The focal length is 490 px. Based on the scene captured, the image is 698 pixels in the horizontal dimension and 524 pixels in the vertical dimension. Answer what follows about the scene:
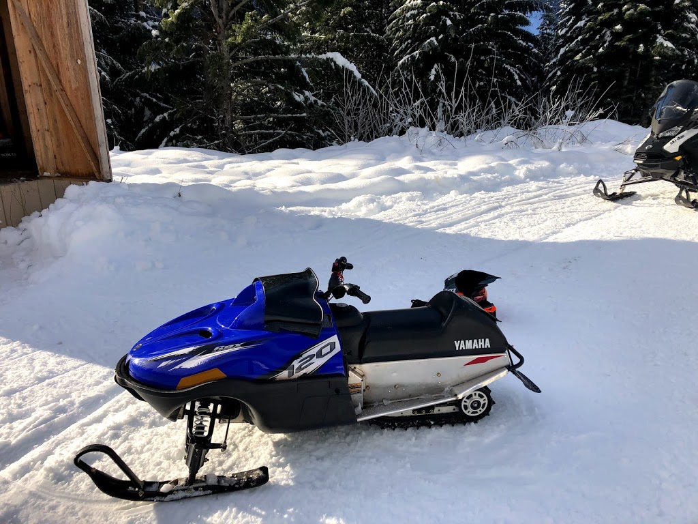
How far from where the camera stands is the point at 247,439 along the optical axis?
2348mm

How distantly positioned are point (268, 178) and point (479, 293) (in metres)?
4.73

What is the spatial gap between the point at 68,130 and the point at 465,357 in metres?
5.26

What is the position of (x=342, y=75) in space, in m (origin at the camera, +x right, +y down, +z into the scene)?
(-0.15, -4.23, 11.17)

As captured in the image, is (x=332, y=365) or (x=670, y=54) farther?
(x=670, y=54)

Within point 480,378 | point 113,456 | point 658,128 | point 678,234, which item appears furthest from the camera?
point 658,128

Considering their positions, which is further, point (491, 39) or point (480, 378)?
point (491, 39)

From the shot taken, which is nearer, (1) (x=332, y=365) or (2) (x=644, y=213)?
(1) (x=332, y=365)

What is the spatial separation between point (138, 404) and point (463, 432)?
1678 millimetres

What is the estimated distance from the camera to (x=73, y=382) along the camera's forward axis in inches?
111

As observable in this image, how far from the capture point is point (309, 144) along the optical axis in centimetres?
1316

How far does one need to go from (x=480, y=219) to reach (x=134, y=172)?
4.73 metres

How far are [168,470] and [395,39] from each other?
1618cm

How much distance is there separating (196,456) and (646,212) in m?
5.25

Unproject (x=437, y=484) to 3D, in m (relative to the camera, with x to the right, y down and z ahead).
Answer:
(0.37, 0.92, 2.03)

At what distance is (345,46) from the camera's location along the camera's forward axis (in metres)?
15.8

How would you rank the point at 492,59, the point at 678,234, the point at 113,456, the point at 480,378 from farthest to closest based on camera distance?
the point at 492,59 > the point at 678,234 > the point at 480,378 > the point at 113,456

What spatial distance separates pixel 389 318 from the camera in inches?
93.8

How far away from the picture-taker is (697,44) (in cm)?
1786

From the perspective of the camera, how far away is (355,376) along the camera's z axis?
228 centimetres

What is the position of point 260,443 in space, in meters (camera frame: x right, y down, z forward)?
(-0.42, 0.85, 2.32)

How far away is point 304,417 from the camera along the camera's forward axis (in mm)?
2150

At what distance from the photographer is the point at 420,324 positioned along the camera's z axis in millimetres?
2355
